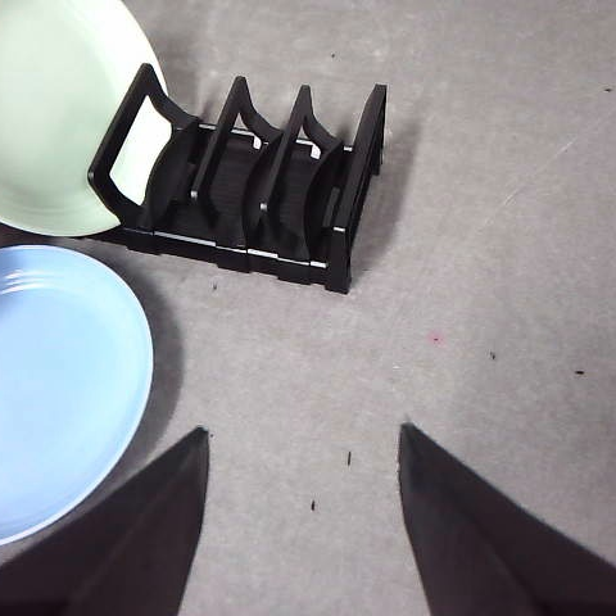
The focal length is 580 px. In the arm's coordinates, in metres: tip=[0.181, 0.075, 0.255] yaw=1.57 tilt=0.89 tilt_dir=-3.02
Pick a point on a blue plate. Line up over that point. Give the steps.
Blue plate: pixel (17, 371)
Going straight down, the gripper lands at: (358, 563)
Error right in the image ~ -0.222 m
Error up in the image ~ 0.117 m
Image right, in the arm's axes = (cos(yaw), sin(yaw)) = (cos(1.57), sin(1.57)) = (0.001, 1.000)
Image up, in the arm's axes = (-sin(yaw), cos(yaw)) = (-1.000, 0.001)
Move = error right * image right + error up * image up = -0.222 * (0.001, 1.000) + 0.117 * (-1.000, 0.001) = (-0.117, -0.222) m
New position = tip + move = (0.181, 0.075) + (-0.117, -0.222) = (0.064, -0.147) m
Distance to move = sqrt((-0.117)**2 + (-0.222)**2) = 0.251 m
Lined up already (within 0.02 m)? 0.251 >= 0.02, so no
